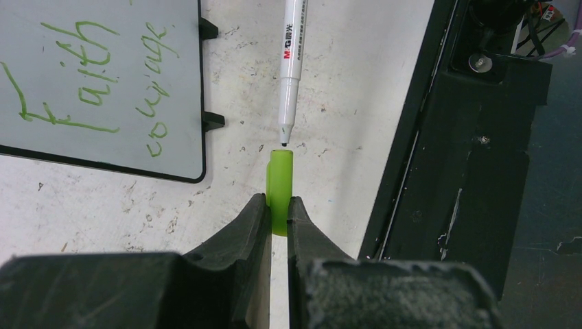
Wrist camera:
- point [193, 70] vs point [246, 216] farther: point [193, 70]
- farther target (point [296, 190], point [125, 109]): point [296, 190]
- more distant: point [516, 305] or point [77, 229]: point [77, 229]
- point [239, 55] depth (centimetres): 41.9
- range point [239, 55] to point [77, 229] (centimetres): 31.2
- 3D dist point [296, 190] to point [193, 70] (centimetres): 20.2
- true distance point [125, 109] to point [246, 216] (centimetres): 23.1
